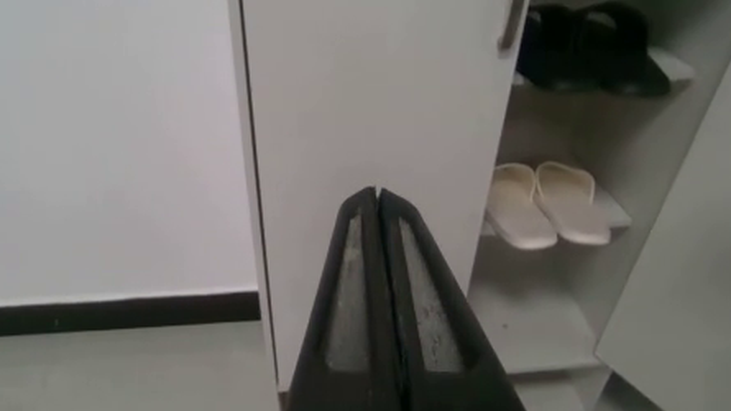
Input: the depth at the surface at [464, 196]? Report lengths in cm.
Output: approx. 56.3 centimeters
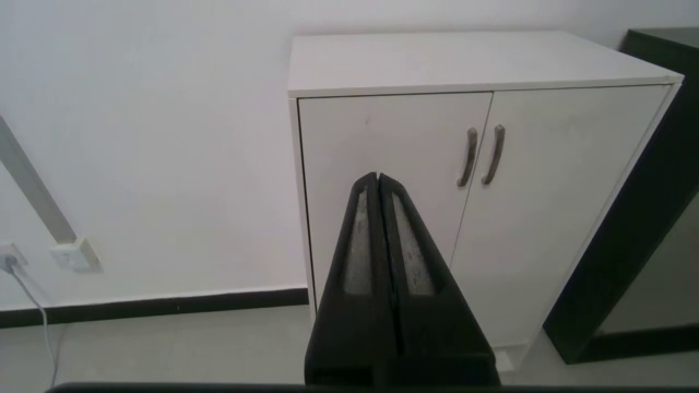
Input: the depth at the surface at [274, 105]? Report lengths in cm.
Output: approx. 68.8 centimeters
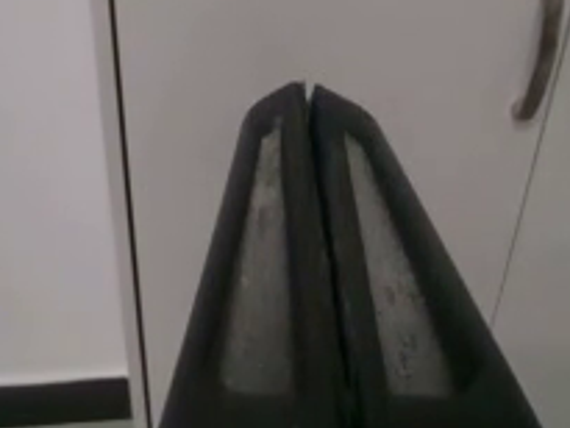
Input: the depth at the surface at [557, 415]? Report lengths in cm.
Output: approx. 71.5 centimeters
